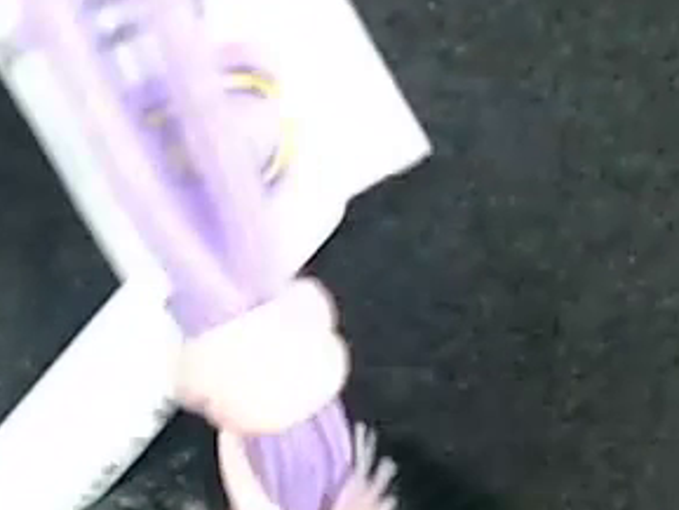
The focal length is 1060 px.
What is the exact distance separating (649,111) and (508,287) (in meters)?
0.024

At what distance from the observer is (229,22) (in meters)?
0.108

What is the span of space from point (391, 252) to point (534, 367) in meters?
0.022

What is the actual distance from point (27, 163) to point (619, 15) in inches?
2.49

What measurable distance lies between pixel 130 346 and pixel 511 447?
1.80 inches

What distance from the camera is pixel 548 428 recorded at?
0.405 feet

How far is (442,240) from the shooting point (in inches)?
4.58

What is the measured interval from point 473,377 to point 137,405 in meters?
0.038

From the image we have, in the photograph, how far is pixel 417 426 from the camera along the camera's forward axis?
0.122m

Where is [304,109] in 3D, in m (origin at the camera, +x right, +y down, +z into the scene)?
(-0.004, -0.015, 0.111)

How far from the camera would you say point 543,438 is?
12.4cm

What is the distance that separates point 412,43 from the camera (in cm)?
11.2

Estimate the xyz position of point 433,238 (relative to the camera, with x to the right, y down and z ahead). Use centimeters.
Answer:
(1.0, -0.2, 11.6)

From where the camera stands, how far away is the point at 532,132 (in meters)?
0.115

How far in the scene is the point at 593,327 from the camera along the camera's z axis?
0.121 m

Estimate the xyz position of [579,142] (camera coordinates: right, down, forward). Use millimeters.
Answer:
(26, -12, 116)

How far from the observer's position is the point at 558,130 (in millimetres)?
115

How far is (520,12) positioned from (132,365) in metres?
0.054
